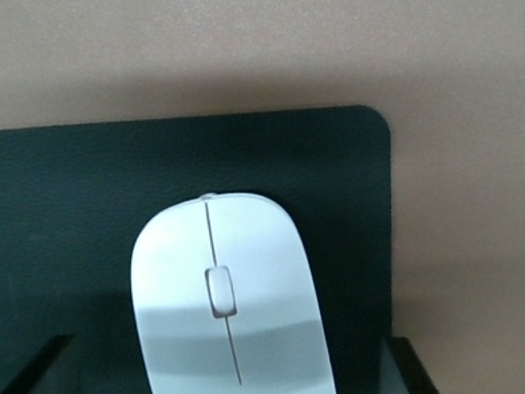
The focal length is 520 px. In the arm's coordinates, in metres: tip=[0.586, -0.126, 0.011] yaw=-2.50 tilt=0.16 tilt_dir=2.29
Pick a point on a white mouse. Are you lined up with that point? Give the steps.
White mouse: pixel (233, 335)
Going straight down, the gripper lands at: (231, 349)
Offset right in the image ≈ 0.001 m
Offset up in the image ≈ 0.004 m
Image right, in the arm's axes = (cos(yaw), sin(yaw)) = (cos(-2.50), sin(-2.50)) = (-0.801, -0.598)
Image up, in the arm's axes = (-sin(yaw), cos(yaw)) = (0.598, -0.801)
Move = offset right × image right + offset up × image up = 0.001 × (-0.801, -0.598) + 0.004 × (0.598, -0.801) = (0.002, -0.004) m
Goal = tip + move = (0.586, -0.126) + (0.002, -0.004) = (0.588, -0.130) m
Distance to move = √(0.002² + (-0.004)²) = 0.004 m
Lined up (within 0.02 m)? 0.004 < 0.02, so yes
